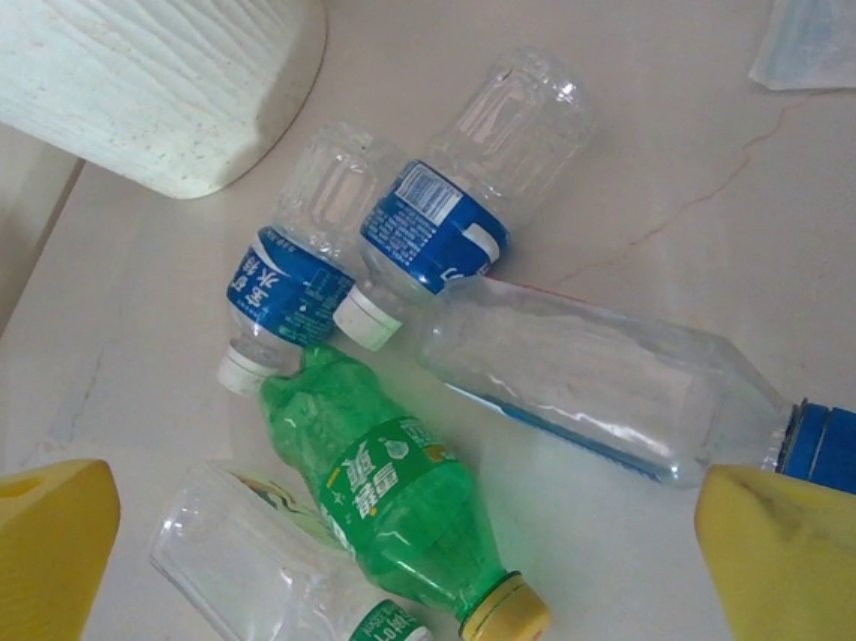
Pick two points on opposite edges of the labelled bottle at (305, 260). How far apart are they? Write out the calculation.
Physical size ~ 15.9 cm
Opposite edges: (236, 393), (370, 137)
Size in the image = sqrt((370 - 236)**2 + (393 - 137)**2) = 289 px
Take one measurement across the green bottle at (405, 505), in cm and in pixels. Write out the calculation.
Physical size ~ 5.6 cm
Opposite edges: (348, 549), (460, 464)
Size in the image = sqrt((460 - 348)**2 + (549 - 464)**2) = 141 px
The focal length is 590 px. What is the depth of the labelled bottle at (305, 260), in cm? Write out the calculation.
Distance from the camera = focal length * physical size / size in the image = 590 * 15.9 / 289 = 32.5 cm
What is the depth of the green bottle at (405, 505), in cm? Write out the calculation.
Distance from the camera = focal length * physical size / size in the image = 590 * 5.6 / 141 = 23.4 cm
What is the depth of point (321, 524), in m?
0.278
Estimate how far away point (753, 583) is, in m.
0.081
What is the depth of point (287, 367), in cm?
32.4
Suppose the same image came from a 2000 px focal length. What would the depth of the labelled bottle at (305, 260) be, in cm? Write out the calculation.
Distance from the camera = focal length * physical size / size in the image = 2000 * 15.9 / 289 = 110.0 cm
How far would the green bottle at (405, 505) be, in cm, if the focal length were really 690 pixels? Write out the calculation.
Distance from the camera = focal length * physical size / size in the image = 690 * 5.6 / 141 = 27.4 cm
